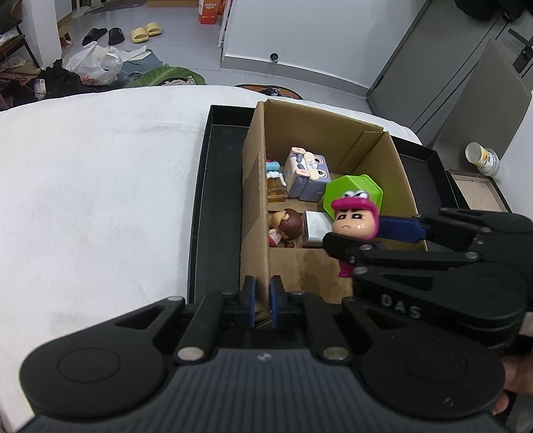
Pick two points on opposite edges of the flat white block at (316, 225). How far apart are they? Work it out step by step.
Physical size ≈ 4.0 cm
Endpoints: (316, 247), (317, 211)
Size in pixels = sqrt((317 - 316)^2 + (247 - 211)^2) = 36 px
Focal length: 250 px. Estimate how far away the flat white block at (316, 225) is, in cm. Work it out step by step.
Distance = focal length * physical size / size in pixels = 250 * 4.0 / 36 = 27.8 cm
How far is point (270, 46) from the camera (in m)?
1.081
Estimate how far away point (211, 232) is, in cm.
26.1
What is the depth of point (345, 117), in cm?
24.9
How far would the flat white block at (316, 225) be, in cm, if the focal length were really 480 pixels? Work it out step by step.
Distance = focal length * physical size / size in pixels = 480 * 4.0 / 36 = 53.3 cm
